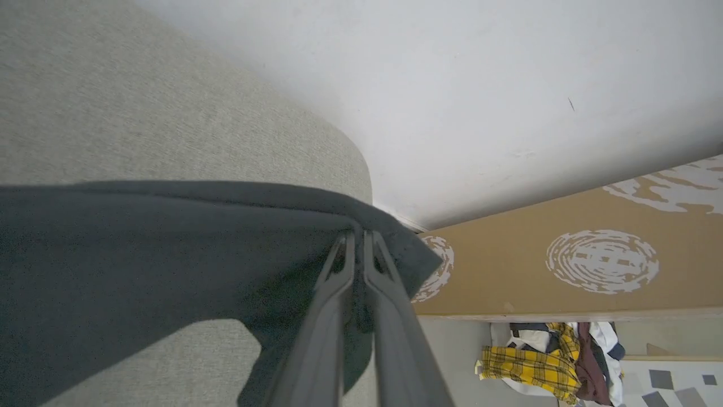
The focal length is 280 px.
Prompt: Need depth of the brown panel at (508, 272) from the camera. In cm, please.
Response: It's about 63.1 cm away.

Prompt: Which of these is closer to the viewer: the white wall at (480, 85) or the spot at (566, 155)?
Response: It looks like the white wall at (480, 85) is nearer.

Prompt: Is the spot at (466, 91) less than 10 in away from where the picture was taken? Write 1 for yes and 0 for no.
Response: 0

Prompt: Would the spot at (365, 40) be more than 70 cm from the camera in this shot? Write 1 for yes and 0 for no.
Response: 0

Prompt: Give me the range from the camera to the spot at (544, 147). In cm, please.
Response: 53.9 cm.

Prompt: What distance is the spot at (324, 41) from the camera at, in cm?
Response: The depth is 35.5 cm.

